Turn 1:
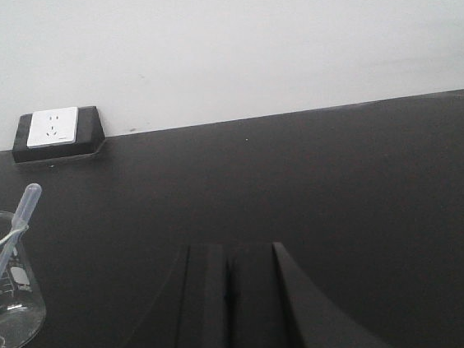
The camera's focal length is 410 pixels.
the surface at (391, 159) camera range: 57 centimeters.
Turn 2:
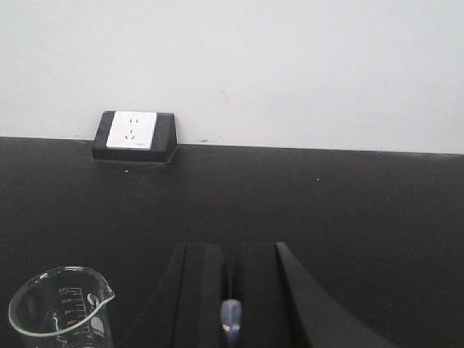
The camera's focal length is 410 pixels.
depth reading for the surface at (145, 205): 64 centimeters.
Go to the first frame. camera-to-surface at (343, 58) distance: 80 centimeters.
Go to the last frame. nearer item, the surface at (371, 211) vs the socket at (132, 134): The surface at (371, 211).
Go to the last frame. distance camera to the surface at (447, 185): 69 centimeters.
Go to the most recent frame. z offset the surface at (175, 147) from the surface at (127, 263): 31 centimeters.
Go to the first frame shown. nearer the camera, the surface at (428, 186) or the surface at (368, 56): The surface at (428, 186).
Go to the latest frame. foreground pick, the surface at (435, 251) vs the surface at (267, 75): The surface at (435, 251).
